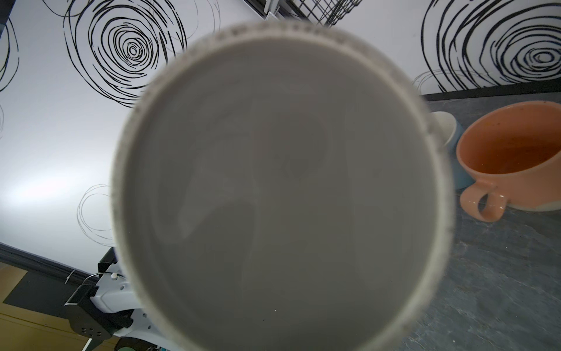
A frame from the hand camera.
How much distance separates the camera from the point at <81, 82>?
1. 21.9 in 2. 10.8 in 3. 5.3 in 4. 44.5 in
1. 21.9 in

The point at <75, 305> vs the point at <73, 173>, which is nearer the lens?
1. the point at <75, 305> 2. the point at <73, 173>
1. the point at <75, 305>

i need the depth for the point at <72, 287>
1. 53.0 in 2. 26.5 in 3. 37.4 in 4. 18.7 in
2. 26.5 in

Taking depth into account, what's the distance between the point at <73, 173> and the point at <384, 13>?
1. 36.5 in 2. 10.1 in 3. 19.2 in 4. 5.3 in
1. 36.5 in

Kindly provide the distance between the point at <75, 305> and the point at <488, 135>.
1. 52.6 in 2. 24.0 in 3. 11.0 in 4. 115.0 in
2. 24.0 in

Camera distance of the point at <384, 13>?
1. 16.0 in 2. 3.7 in 3. 6.0 in 4. 9.8 in
1. 16.0 in

If you measured straight from the point at <81, 82> to the point at <72, 287> with a ruler, what would you get?
1. 44.7 in 2. 25.2 in
2. 25.2 in

